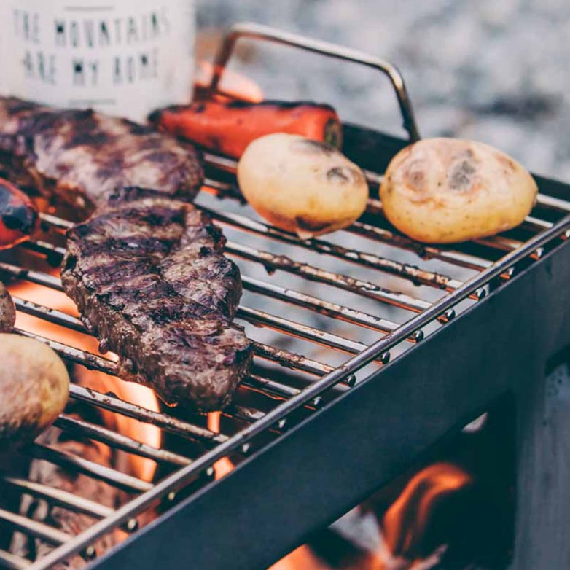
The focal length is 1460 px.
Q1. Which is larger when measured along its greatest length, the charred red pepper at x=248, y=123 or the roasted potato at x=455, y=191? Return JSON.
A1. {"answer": "charred red pepper"}

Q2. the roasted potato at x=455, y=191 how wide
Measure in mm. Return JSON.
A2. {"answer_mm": 55}

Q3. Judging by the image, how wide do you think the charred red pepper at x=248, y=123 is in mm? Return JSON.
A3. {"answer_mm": 32}

